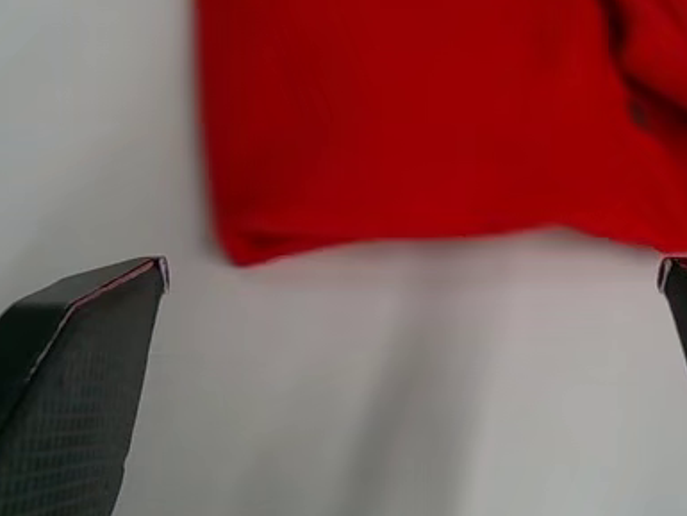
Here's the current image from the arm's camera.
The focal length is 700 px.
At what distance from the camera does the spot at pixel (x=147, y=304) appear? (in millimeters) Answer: 99 mm.
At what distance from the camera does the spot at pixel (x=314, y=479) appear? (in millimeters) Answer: 126 mm.
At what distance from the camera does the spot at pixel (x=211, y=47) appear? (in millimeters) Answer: 158 mm.
